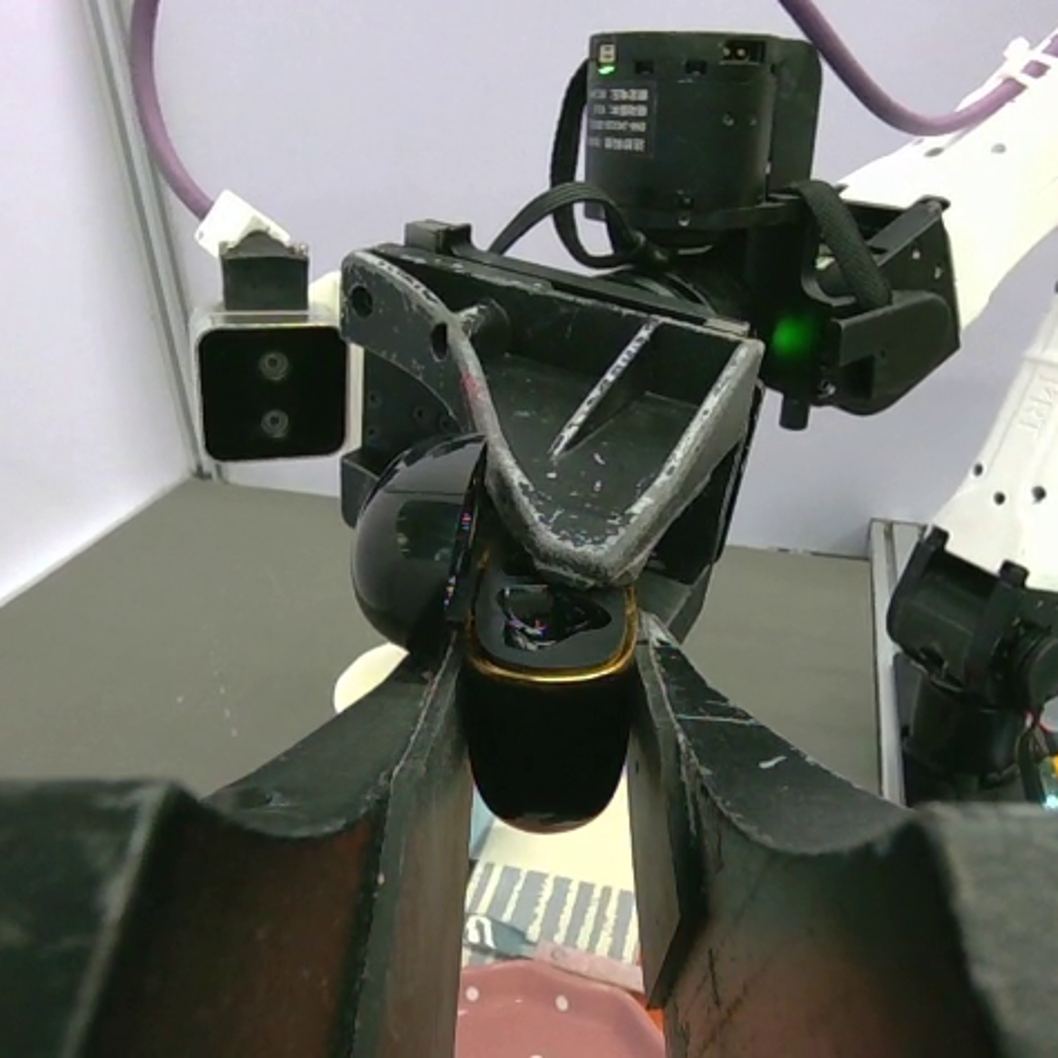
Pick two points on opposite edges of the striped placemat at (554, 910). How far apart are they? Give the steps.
Real size: about 3.5 cm
Opposite edges: (547, 941), (562, 878)
Size in pixels = sqrt((562 - 547)^2 + (941 - 878)^2) = 65 px
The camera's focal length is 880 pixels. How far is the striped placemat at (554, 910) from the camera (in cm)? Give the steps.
Distance from the camera = focal length * real size / size in pixels = 880 * 3.5 / 65 = 47.4 cm
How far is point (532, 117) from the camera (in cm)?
73.5
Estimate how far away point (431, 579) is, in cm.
12.6
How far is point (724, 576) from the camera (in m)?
0.753
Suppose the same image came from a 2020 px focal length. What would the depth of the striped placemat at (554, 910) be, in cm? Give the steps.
Distance from the camera = focal length * real size / size in pixels = 2020 * 3.5 / 65 = 108.8 cm
